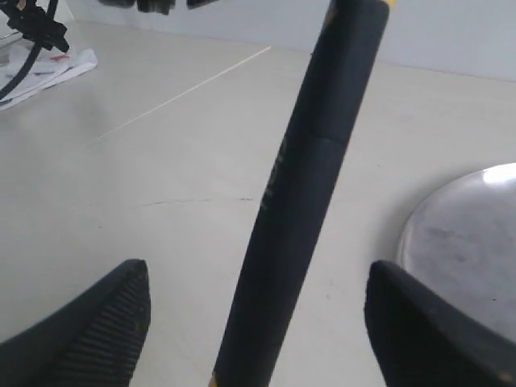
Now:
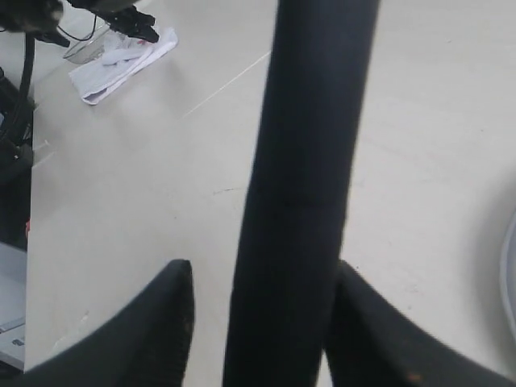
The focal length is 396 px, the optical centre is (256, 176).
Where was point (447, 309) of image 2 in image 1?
[356, 296]
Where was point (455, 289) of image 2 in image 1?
[362, 281]
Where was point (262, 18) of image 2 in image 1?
[188, 56]
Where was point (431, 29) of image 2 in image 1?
hidden
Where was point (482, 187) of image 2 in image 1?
[379, 206]
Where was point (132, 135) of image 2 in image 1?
[44, 147]
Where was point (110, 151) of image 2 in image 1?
[17, 162]
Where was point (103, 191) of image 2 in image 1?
[9, 201]
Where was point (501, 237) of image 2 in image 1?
[394, 242]
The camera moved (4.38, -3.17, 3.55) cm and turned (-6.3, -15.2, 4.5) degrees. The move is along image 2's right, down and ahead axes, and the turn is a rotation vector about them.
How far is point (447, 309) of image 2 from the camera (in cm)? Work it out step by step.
Same point in image 1: (356, 296)
Lens distortion: small
Corrected for the turn = (356, 296) rotated by (6.3, 15.2, -4.5) degrees = (483, 247)
Parallax in y = 247 − 309 = -62 px
Pixels from centre = 247 − 176 = 71 px
Depth = (focal length × move down − pixels from centre × move ahead) ÷ parallax = (396 × (-3.17) − 71 × 3.55) ÷ (-62) = (-1255.32 − 252.05) ÷ (-62) = -1507.37 ÷ (-62) = 24.3 cm
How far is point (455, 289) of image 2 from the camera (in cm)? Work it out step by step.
Same point in image 1: (362, 281)
Lens distortion: small
Corrected for the turn = (362, 281) rotated by (6.3, 15.2, -4.5) degrees = (490, 231)
Parallax in y = 231 − 289 = -58 px
Pixels from centre = 231 − 176 = 55 px
Depth = (focal length × move down − pixels from centre × move ahead) ÷ parallax = (396 × (-3.17) − 55 × 3.55) ÷ (-58) = (-1255.32 − 195.25) ÷ (-58) = -1450.57 ÷ (-58) = 25.0 cm
